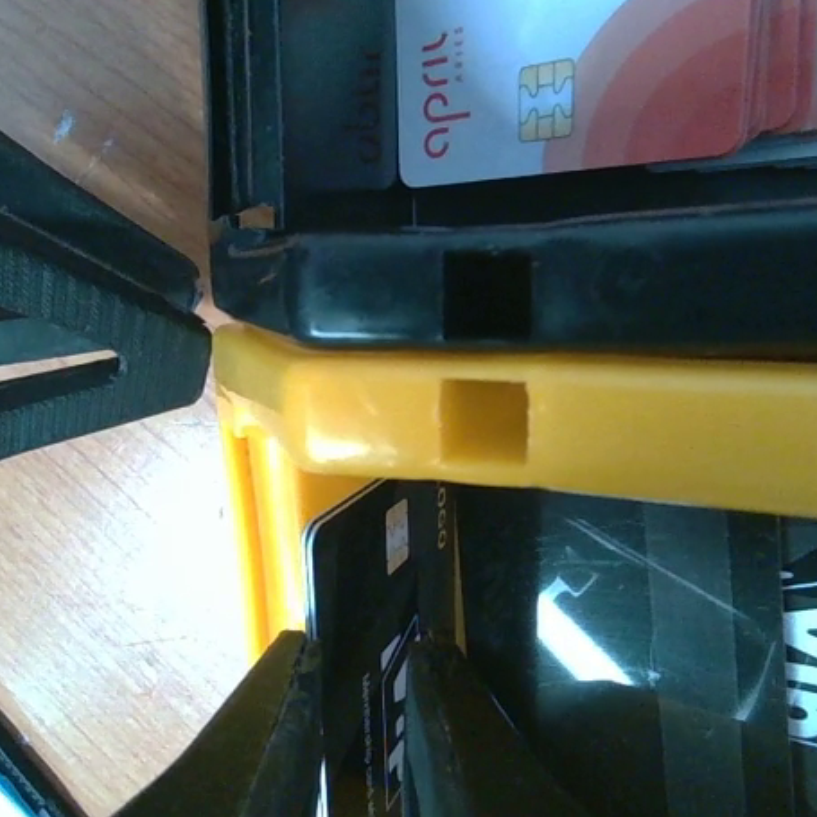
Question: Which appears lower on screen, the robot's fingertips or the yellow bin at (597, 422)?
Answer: the robot's fingertips

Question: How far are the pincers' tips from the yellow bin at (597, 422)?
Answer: 57 mm

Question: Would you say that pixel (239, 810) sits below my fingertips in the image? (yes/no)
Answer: yes

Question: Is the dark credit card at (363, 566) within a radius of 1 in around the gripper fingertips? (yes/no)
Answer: yes

